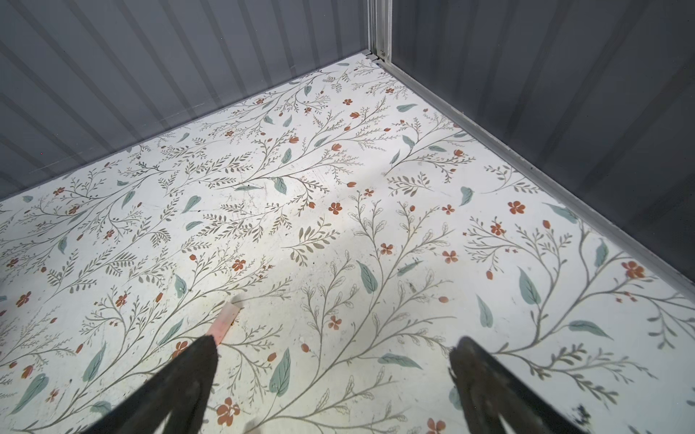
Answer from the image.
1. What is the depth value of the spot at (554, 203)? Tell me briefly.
The spot at (554, 203) is at a depth of 25.5 cm.
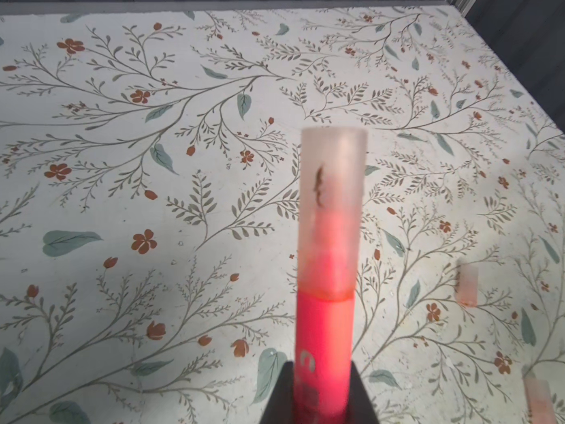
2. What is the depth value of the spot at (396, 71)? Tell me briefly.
The spot at (396, 71) is at a depth of 36.6 cm.
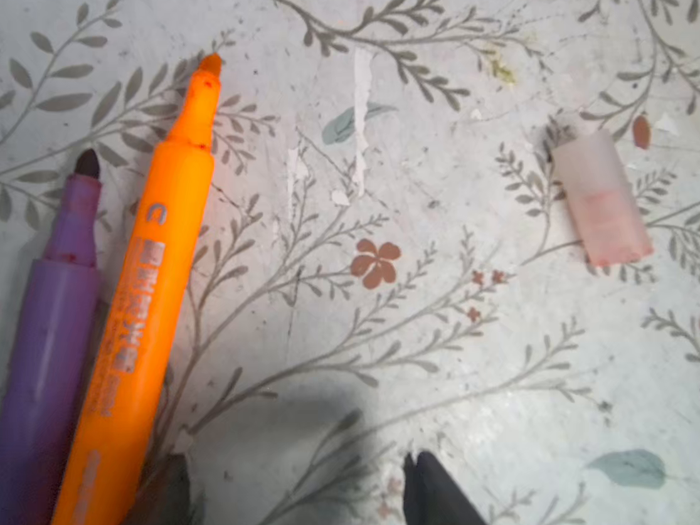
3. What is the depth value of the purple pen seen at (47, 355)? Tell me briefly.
The purple pen seen at (47, 355) is at a depth of 8.5 cm.
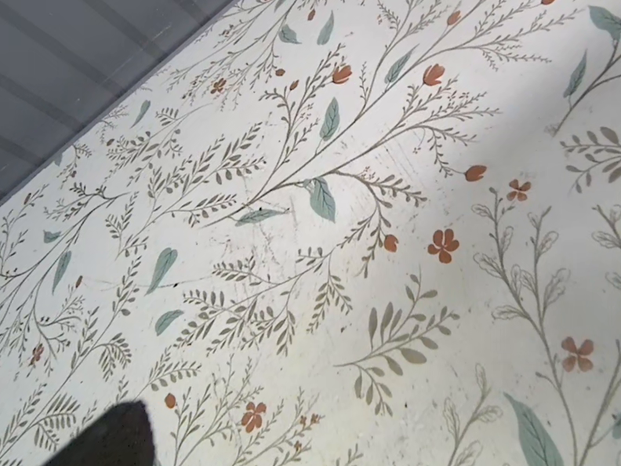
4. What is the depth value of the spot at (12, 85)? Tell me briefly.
The spot at (12, 85) is at a depth of 53.9 cm.
